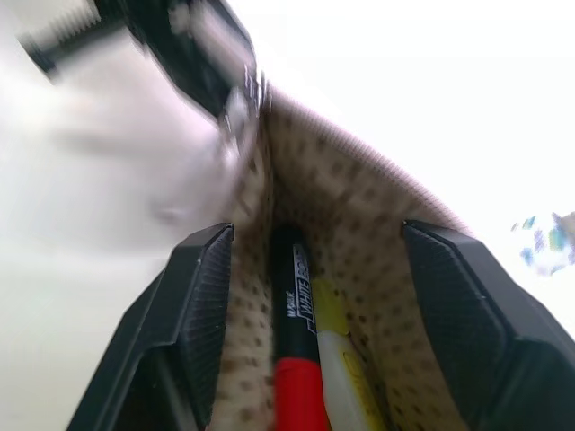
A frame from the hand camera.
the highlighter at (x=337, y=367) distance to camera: 4.7 inches
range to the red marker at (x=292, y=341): 4.5 inches
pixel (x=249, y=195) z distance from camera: 4.6 inches
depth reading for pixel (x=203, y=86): 5.7 inches
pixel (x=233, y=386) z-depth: 3.7 inches
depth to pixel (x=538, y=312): 2.4 inches
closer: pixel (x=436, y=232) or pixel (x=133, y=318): pixel (x=133, y=318)
